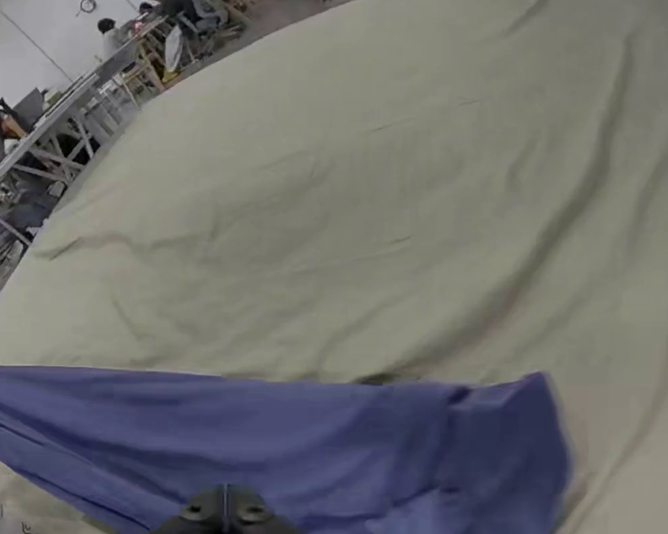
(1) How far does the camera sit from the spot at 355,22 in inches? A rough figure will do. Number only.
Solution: 35
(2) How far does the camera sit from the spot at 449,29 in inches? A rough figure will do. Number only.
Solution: 25
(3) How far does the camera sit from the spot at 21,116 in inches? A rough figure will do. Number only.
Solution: 76
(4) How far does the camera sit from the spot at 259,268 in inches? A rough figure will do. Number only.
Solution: 16
